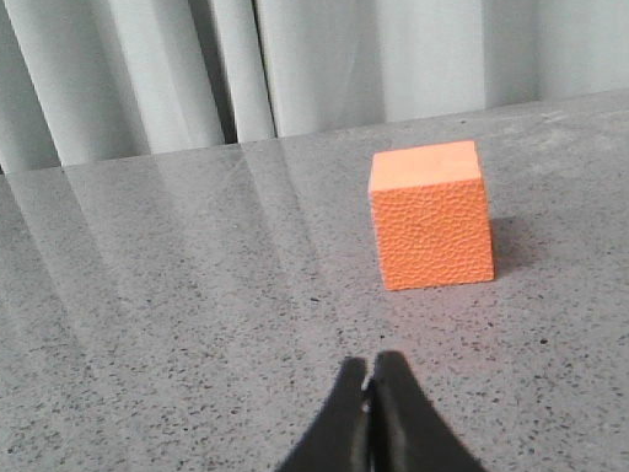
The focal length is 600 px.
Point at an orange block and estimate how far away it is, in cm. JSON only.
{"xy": [428, 194], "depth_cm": 30.3}
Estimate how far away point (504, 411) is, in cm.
23.5
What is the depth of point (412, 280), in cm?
32.7
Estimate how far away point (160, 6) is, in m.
0.611
